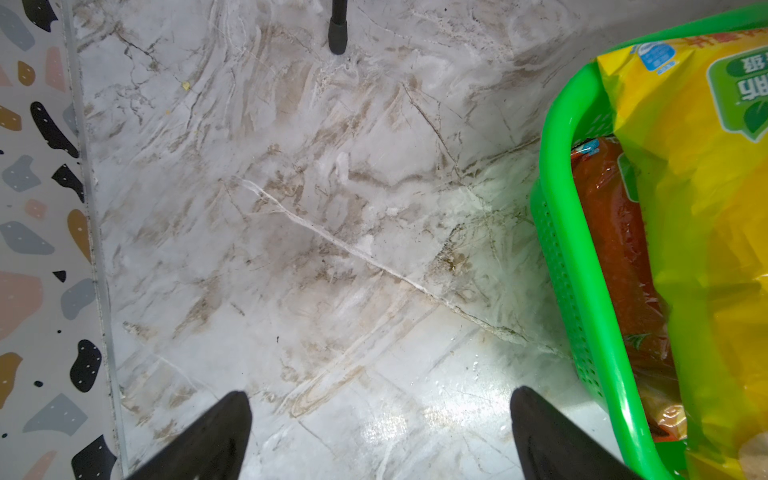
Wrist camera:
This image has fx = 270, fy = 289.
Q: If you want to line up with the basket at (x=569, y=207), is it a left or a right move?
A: To center on the basket at (x=569, y=207), the arm must translate right.
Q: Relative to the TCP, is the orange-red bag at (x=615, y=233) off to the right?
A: Yes.
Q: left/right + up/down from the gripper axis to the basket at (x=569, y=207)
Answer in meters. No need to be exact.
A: To center the basket at (x=569, y=207) on the tool axis, the gripper moves 0.10 meters to the right and 0.04 meters up.
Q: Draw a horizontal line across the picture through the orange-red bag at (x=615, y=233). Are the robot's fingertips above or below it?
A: In the picture, the robot's fingertips are below the orange-red bag at (x=615, y=233).
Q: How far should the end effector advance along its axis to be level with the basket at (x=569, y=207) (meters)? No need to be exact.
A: Ignoring sideways offset, the basket at (x=569, y=207) is ahead of the fingertips along the gripper's pointing direction by 0.08 meters.
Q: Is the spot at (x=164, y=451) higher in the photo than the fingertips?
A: No.
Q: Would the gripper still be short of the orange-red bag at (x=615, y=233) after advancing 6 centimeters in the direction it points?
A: Yes.
